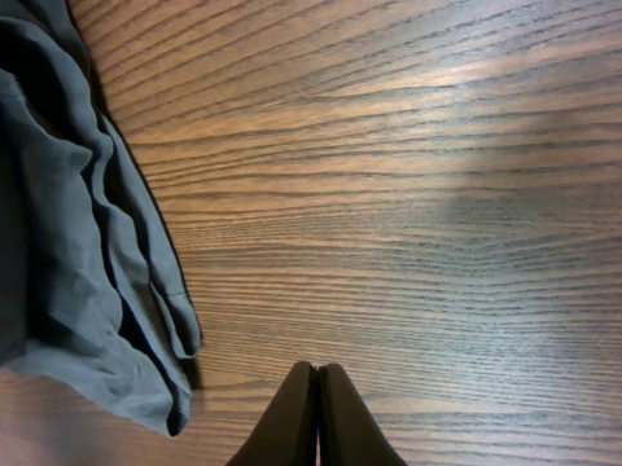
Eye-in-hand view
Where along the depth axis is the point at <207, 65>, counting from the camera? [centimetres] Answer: 20.9 cm
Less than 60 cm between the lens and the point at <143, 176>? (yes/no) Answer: yes
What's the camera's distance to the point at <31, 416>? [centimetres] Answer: 43.1 cm
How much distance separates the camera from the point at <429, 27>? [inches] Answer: 6.4 in
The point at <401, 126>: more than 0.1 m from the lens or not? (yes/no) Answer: yes
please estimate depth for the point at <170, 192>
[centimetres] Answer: 24.8 cm
